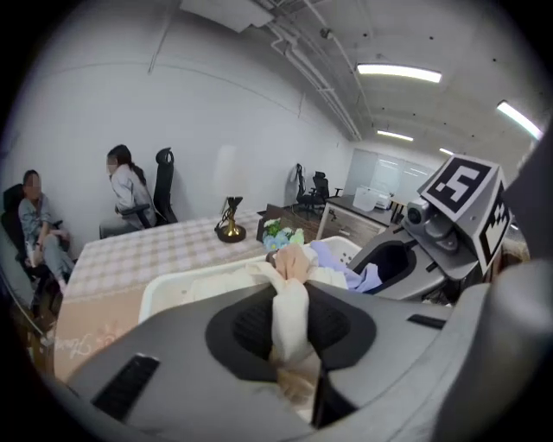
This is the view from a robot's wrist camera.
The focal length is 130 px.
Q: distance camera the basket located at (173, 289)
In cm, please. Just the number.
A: 12
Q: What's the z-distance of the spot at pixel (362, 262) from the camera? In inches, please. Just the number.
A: 6
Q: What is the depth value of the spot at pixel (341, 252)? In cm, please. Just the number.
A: 28
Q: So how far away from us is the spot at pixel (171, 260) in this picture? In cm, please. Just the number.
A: 36
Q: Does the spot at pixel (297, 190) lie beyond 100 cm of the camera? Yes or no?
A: yes
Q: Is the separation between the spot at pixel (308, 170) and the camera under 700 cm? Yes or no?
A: yes
